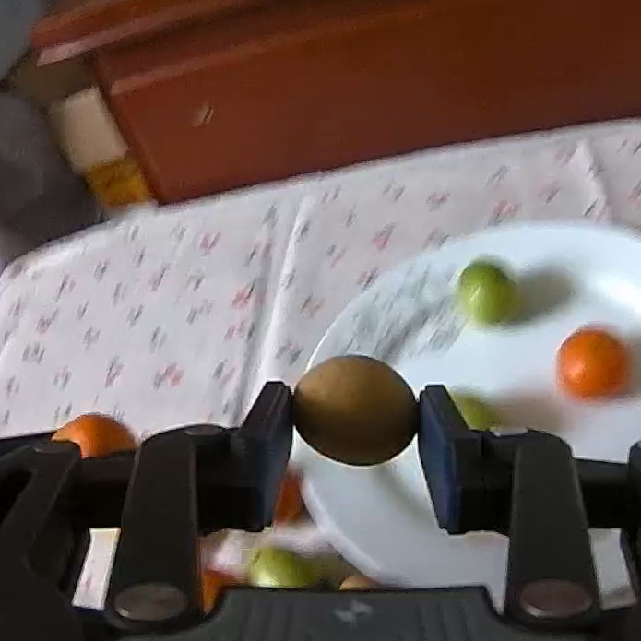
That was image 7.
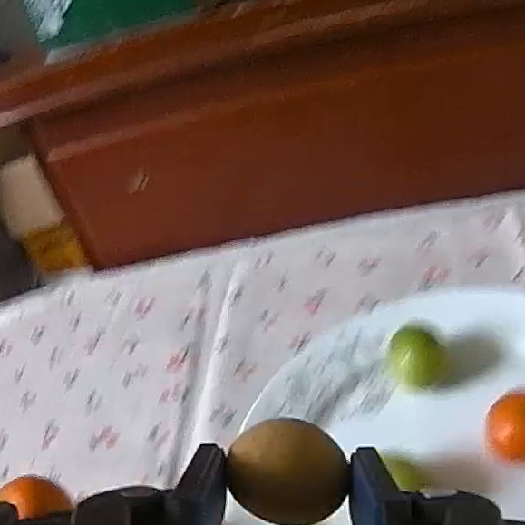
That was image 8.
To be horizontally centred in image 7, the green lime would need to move left.
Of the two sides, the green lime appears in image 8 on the right.
